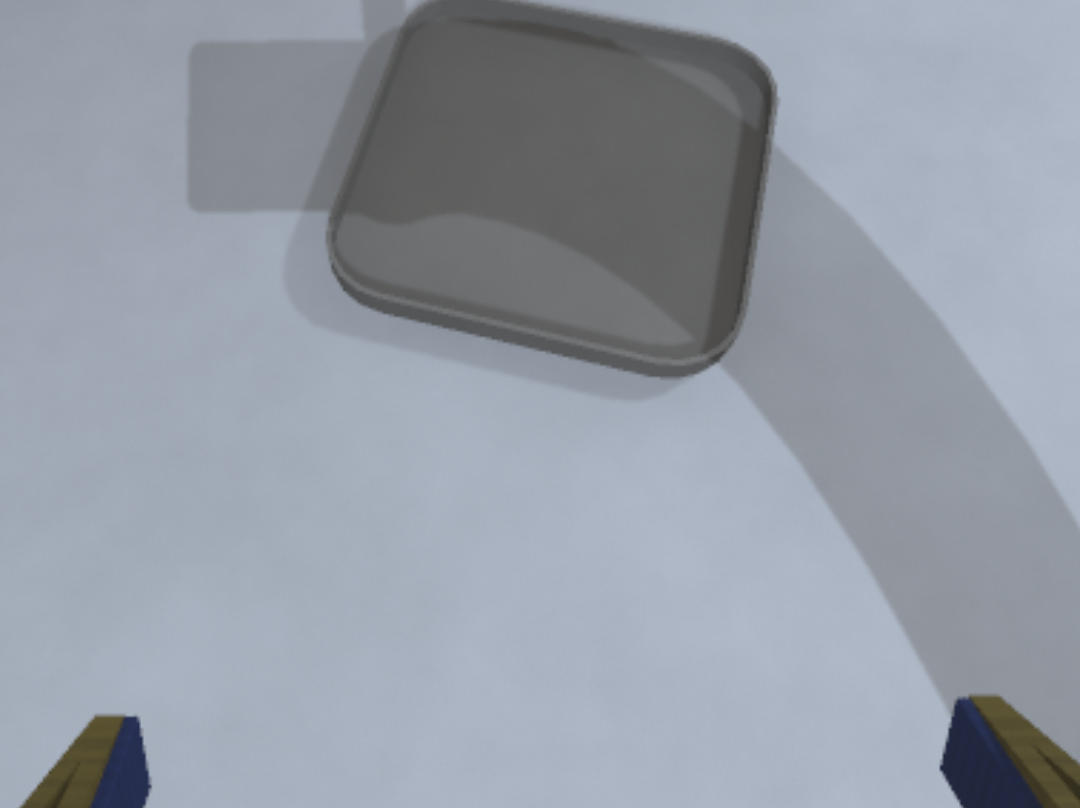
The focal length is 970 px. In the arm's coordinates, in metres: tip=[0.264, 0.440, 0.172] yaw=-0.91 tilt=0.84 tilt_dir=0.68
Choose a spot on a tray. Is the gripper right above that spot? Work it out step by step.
Tray: at (561, 184)
Going straight down, the gripper lands at: (499, 762)
Gap right in the image ≈ 0.037 m
Gap up in the image ≈ 0.220 m
Image right, in the arm's axes = (cos(yaw), sin(yaw)) = (cos(-0.91), sin(-0.91)) = (0.614, -0.790)
Image up, in the arm's axes = (-sin(yaw), cos(yaw)) = (0.790, 0.614)
Move = gap right · image right + gap up · image up = 0.037 · (0.614, -0.790) + 0.220 · (0.790, 0.614) = (0.197, 0.106) m
Goal = tip + move = (0.264, 0.440) + (0.197, 0.106) = (0.461, 0.546) m
Distance to move = √(0.197² + 0.106²) = 0.224 m
Lined up (within 0.02 m)? 0.224 ≥ 0.02, so no
